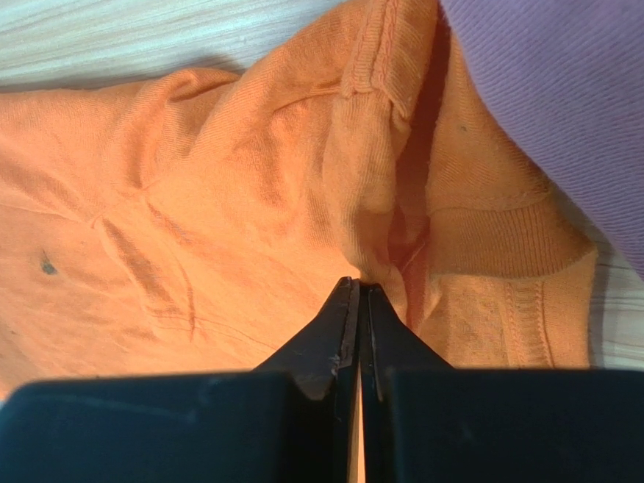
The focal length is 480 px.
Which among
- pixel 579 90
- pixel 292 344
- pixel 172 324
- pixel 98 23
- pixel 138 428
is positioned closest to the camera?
pixel 138 428

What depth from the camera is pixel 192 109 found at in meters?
0.171

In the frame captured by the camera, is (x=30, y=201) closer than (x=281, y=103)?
No

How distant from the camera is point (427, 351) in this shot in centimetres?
8.8

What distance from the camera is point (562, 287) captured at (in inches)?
5.31

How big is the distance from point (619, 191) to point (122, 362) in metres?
0.335

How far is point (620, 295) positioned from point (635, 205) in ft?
0.291

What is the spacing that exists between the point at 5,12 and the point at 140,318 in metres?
0.164

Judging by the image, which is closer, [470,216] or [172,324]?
[470,216]

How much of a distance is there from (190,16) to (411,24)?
0.086m

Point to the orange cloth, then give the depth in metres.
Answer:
(174, 189), 0.190 metres

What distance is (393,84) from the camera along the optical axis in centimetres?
11.2

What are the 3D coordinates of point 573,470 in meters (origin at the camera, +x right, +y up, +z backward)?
(0.016, -0.015, -0.029)

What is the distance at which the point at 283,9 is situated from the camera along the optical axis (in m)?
0.142

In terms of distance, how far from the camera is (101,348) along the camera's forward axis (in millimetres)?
340

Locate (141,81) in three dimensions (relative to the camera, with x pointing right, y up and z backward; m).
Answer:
(-0.068, 0.061, -0.185)

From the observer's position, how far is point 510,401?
3.2 cm

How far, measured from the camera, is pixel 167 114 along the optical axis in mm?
177
